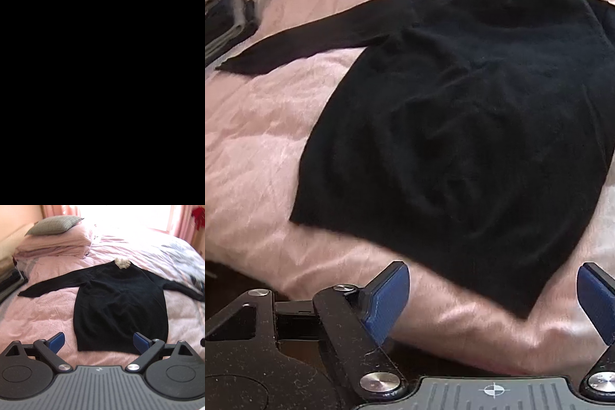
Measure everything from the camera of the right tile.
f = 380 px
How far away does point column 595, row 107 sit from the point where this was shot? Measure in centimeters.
Close to 43.8 centimeters.
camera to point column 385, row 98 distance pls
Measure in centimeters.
The depth is 55.3 centimeters.
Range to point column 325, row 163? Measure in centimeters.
Estimated at 51.9 centimeters.
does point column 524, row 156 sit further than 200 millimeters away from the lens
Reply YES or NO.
YES
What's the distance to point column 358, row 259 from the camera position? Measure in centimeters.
It's about 44.2 centimeters away.
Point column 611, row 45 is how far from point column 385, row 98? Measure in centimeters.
About 34.8 centimeters, straight-line.
